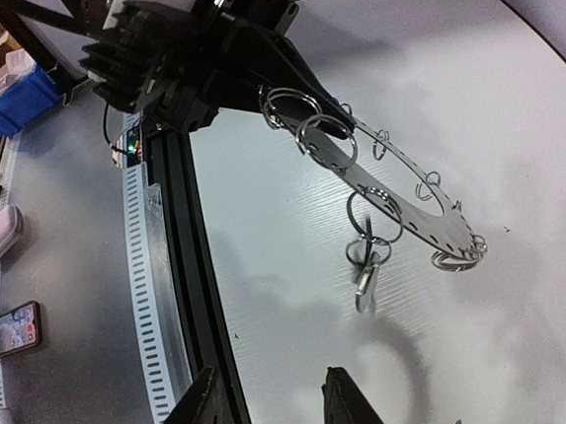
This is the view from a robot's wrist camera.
Estimate the distance between the camera and the spot at 133,156. Measure in cm. Number only. 53.2
Identify whichever of the spot at 202,52 and the spot at 354,329 lies farther from the camera. spot at 354,329
Which object has the greater depth, the spot at 18,66 or the spot at 539,20? spot at 18,66
